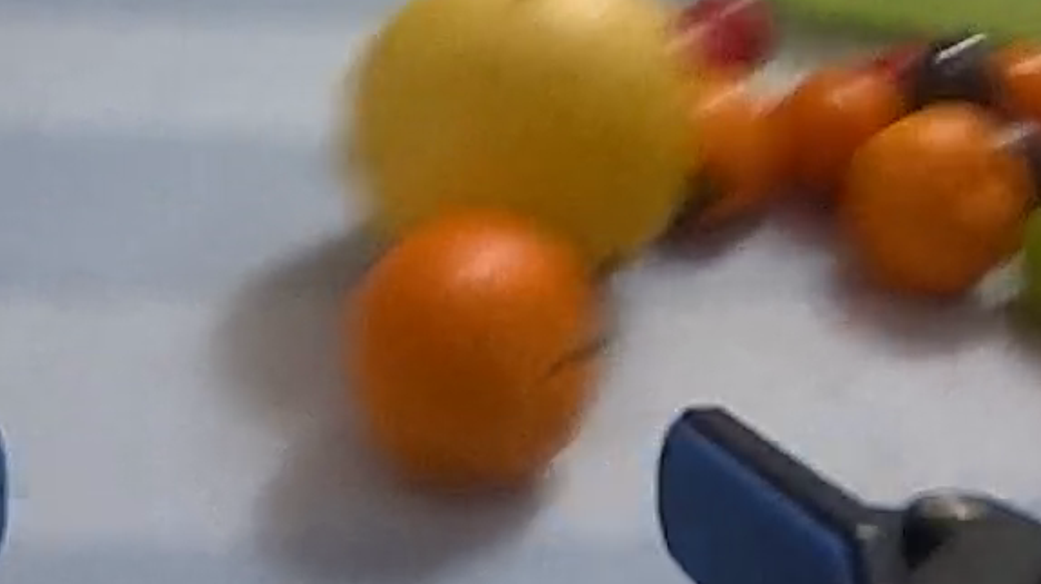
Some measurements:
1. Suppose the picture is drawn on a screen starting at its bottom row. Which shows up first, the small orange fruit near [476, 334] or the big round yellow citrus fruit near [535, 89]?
The small orange fruit
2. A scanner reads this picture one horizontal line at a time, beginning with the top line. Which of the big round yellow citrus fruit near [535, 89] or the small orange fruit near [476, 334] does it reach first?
The big round yellow citrus fruit
